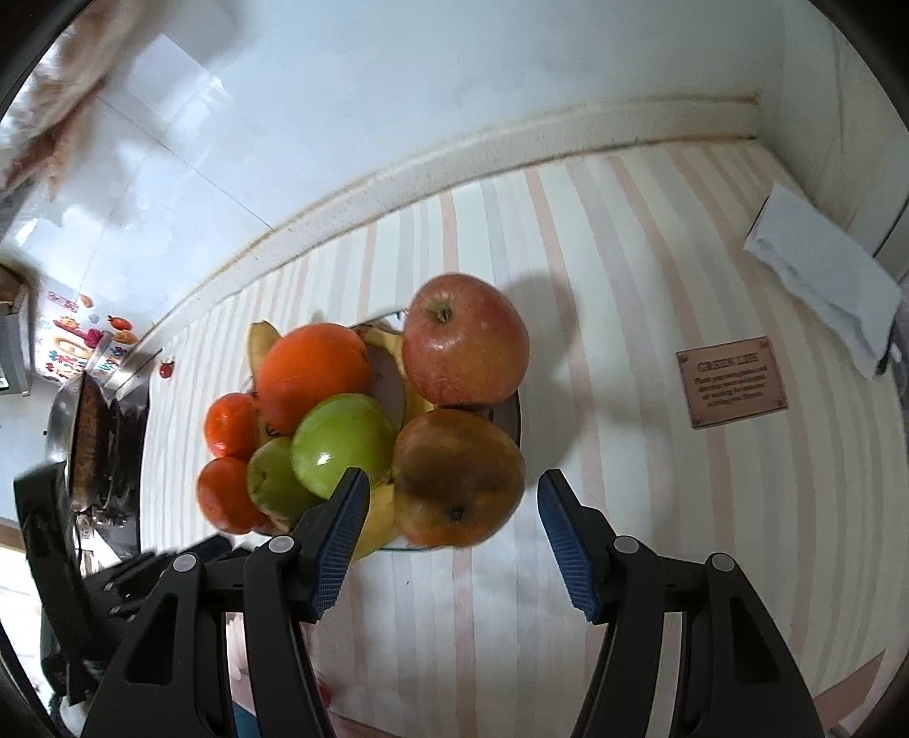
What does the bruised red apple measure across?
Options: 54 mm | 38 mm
54 mm
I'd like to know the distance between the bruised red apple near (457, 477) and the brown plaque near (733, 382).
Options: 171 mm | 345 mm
171 mm
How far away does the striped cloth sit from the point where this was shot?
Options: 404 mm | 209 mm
209 mm
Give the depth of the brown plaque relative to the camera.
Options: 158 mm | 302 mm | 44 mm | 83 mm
158 mm
